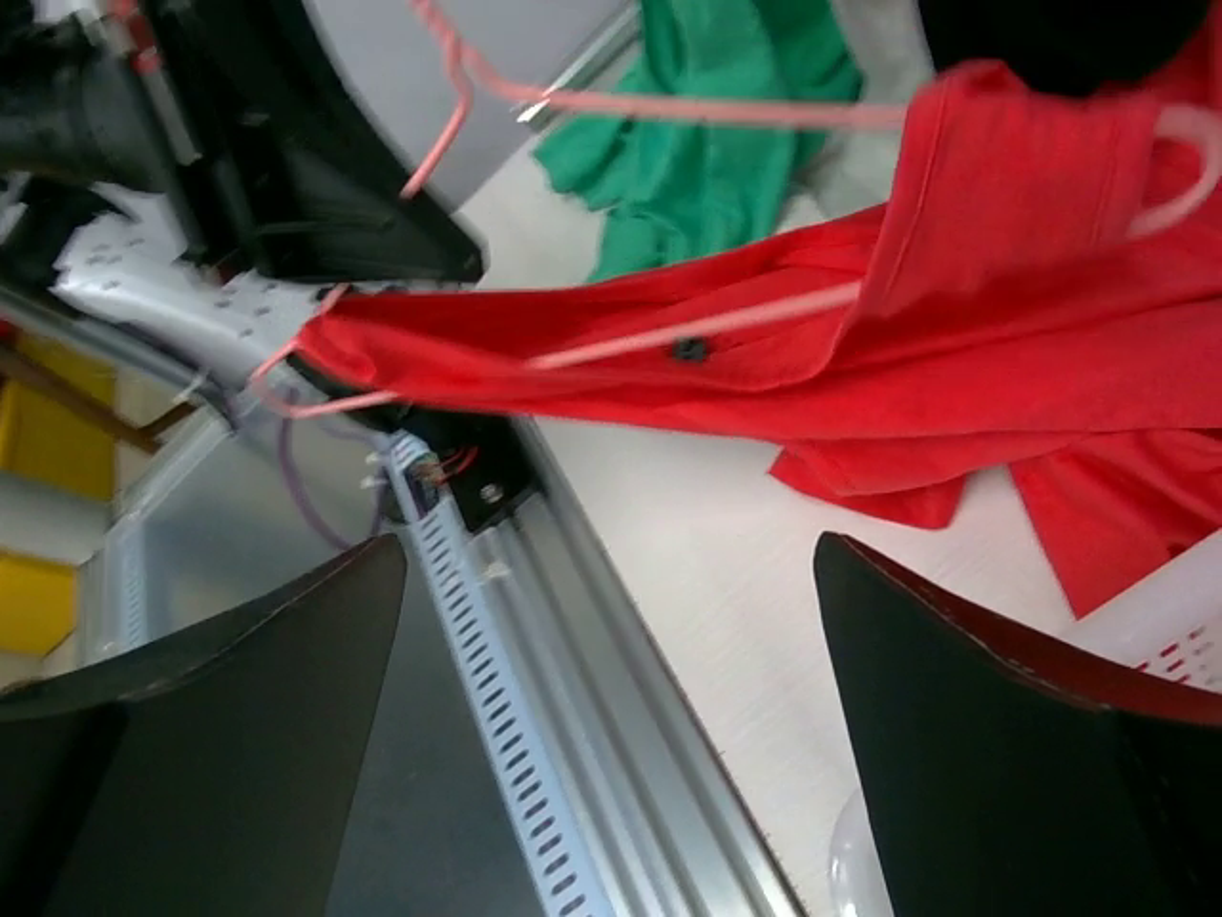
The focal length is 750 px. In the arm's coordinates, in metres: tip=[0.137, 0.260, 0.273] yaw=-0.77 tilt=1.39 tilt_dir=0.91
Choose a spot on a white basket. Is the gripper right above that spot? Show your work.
White basket: pixel (1159, 629)
Spot straight below the gripper: (900, 725)
Error right in the image: about 0.102 m
Error up in the image: about 0.008 m
Image right, in the arm's axes = (cos(yaw), sin(yaw)) = (cos(-0.77), sin(-0.77)) = (0.718, -0.696)
Image up, in the arm's axes = (-sin(yaw), cos(yaw)) = (0.696, 0.718)
Move = error right * image right + error up * image up = 0.102 * (0.718, -0.696) + 0.008 * (0.696, 0.718) = (0.079, -0.065) m
Goal = tip + move = (0.137, 0.260) + (0.079, -0.065) = (0.216, 0.195) m
Distance to move = sqrt(0.079^2 + (-0.065)^2) = 0.102 m
Lined up (within 0.02 m)? 0.102 >= 0.02, so no
